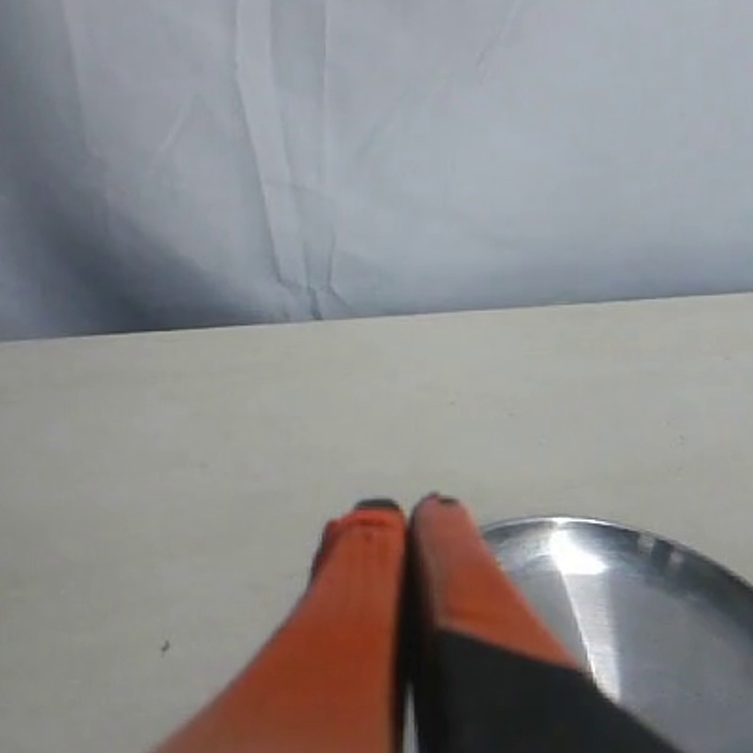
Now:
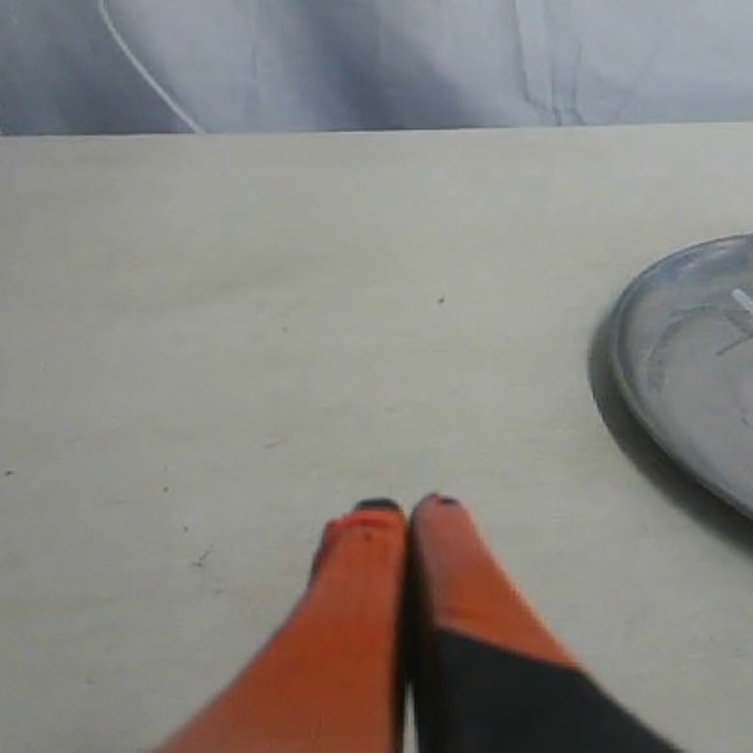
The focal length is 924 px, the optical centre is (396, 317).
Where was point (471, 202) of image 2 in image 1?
[208, 462]
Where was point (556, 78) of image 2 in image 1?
[309, 260]
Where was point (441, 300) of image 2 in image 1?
[163, 646]
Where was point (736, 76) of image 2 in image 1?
[489, 256]
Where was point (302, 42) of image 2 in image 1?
[18, 231]
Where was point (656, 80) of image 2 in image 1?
[411, 260]
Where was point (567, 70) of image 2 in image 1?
[321, 254]
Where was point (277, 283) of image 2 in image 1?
out of view
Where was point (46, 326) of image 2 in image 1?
out of view
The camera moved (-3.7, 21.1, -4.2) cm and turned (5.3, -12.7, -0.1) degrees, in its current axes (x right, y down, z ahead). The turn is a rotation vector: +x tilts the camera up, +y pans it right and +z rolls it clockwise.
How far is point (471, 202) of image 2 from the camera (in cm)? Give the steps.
Same point in image 1: (208, 462)
Lens distortion: small
Corrected for the turn = (208, 462) rotated by (-5.3, 12.7, 0.1) degrees = (414, 547)
Shift in y = 547 − 202 = 345 px
Pixels from centre = 547 − 317 = 230 px
Depth = (focal length × move down − pixels from centre × move ahead) / shift = (924 × 21.1 − 230 × (-4.2)) / 345 = (19496.4 − (-966)) / 345 = 20462.4 / 345 = 59.3 cm
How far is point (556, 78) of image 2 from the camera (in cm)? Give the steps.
Same point in image 1: (309, 260)
Lens distortion: small
Corrected for the turn = (309, 260) rotated by (-5.3, 12.7, 0.1) degrees = (515, 346)
Shift in y = 346 − 78 = 268 px
Pixels from centre = 346 − 317 = 29 px
Depth = (focal length × move down − pixels from centre × move ahead) / shift = (924 × 21.1 − 29 × (-4.2)) / 268 = (19496.4 − (-121.8)) / 268 = 19618.2 / 268 = 73.2 cm
